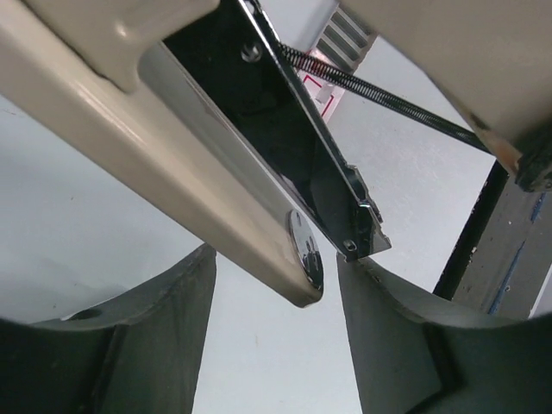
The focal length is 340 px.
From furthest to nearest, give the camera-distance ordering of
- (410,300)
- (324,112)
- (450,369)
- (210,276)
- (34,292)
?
(324,112) → (34,292) → (210,276) → (410,300) → (450,369)

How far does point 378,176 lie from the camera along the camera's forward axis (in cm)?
28.6

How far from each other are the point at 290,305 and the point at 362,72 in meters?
0.20

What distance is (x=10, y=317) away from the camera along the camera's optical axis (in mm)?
190

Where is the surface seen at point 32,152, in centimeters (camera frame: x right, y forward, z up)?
(-14.0, 18.9, 3.3)

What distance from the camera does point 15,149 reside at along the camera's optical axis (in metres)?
0.19

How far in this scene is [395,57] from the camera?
11.27 inches

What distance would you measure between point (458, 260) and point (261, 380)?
0.22 metres

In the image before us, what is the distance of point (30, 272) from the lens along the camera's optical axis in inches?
7.57

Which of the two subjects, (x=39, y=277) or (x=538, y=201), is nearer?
(x=39, y=277)

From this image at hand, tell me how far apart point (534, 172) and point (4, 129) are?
0.24m

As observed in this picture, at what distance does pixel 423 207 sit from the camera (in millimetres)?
309

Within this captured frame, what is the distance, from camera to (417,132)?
0.30m

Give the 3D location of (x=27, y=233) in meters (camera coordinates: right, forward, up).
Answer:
(-0.144, 0.191, -0.013)

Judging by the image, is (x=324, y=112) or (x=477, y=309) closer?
(x=324, y=112)

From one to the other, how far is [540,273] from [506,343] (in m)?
0.45

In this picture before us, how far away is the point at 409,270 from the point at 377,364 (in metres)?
0.24

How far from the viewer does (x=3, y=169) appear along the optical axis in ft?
0.60

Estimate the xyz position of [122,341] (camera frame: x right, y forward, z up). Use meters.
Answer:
(-0.029, 0.061, -0.024)

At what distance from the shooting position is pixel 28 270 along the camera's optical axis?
192 millimetres

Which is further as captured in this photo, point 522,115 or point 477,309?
point 477,309

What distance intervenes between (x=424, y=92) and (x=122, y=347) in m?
0.32

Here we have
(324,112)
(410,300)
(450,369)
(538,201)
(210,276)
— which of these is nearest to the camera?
(450,369)
